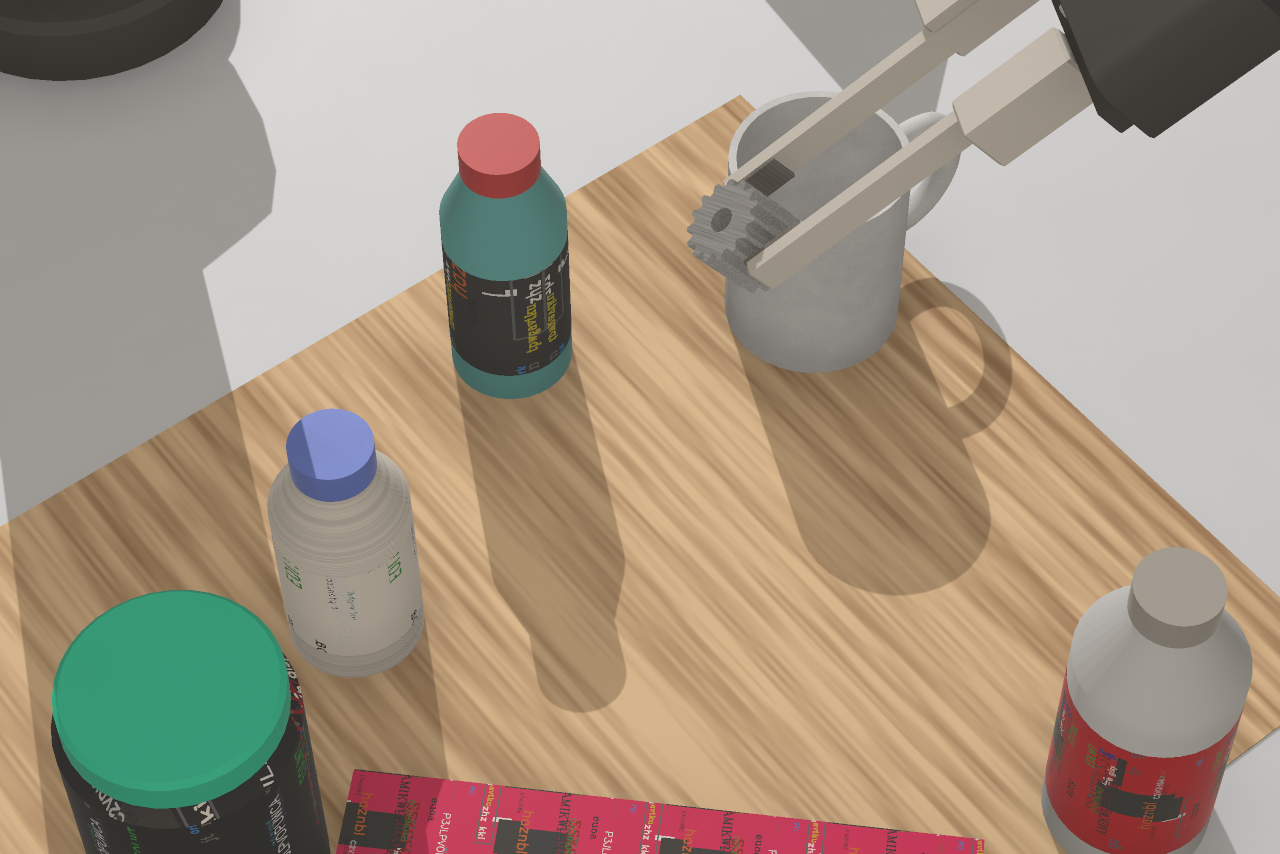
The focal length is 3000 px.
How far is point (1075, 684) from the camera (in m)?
0.984
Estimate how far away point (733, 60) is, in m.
1.278
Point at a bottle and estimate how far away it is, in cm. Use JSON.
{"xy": [1147, 712], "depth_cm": 96.5}
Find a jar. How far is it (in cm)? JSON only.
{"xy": [185, 733], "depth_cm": 93.7}
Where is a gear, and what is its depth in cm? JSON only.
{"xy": [736, 229], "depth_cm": 91.9}
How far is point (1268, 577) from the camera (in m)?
1.120
